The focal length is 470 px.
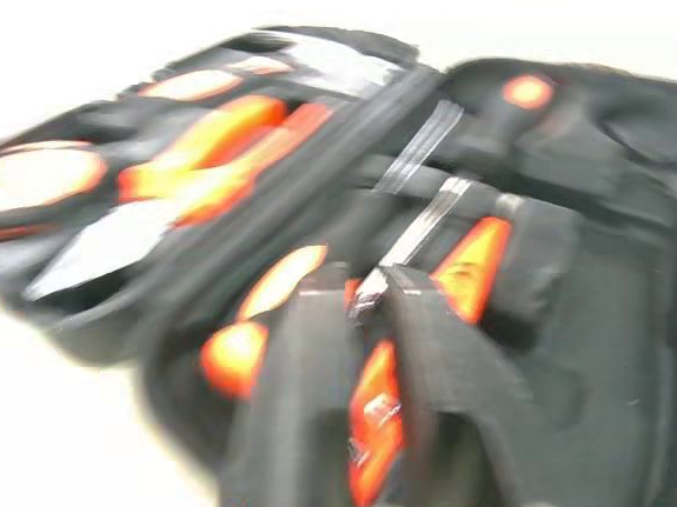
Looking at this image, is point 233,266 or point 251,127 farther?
point 251,127

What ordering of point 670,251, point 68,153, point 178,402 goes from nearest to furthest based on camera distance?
point 178,402
point 670,251
point 68,153

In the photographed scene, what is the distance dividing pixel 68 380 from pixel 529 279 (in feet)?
0.50

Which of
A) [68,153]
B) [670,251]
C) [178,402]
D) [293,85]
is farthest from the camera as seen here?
[293,85]

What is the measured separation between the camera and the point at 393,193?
178 mm

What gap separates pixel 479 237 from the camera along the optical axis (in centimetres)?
15.7

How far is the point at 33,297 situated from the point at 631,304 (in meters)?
0.19

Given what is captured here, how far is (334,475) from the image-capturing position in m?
0.06

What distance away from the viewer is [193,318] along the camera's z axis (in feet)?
0.46

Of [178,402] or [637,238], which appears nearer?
[178,402]

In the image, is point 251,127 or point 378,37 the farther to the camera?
point 378,37

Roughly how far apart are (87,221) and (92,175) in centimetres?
2.6

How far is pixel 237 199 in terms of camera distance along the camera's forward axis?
0.17m

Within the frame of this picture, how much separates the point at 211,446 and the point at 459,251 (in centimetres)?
9.6

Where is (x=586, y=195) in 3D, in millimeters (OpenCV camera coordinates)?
(97, -23, 183)

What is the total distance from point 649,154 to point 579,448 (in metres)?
0.14

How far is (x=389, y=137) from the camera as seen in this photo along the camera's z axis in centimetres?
19.8

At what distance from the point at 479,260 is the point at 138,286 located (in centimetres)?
10.7

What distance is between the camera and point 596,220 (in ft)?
0.59

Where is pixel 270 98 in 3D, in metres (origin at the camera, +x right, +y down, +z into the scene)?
(-0.034, -0.077, 0.229)

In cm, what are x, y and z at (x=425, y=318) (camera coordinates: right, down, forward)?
(1.4, 1.0, 7.5)

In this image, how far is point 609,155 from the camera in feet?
0.63

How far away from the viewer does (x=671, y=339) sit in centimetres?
13.6
